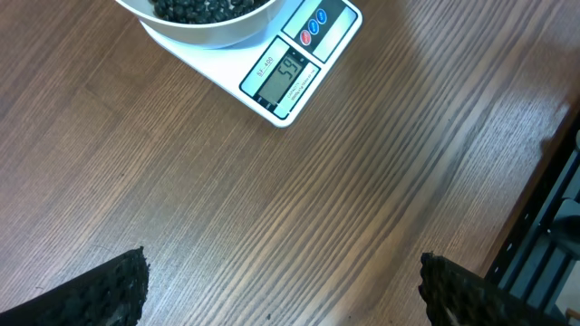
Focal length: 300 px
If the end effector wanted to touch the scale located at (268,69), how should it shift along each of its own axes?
2.2 centimetres to the left; 2.9 centimetres up; 22.6 centimetres forward
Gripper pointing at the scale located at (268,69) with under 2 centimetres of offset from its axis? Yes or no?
No
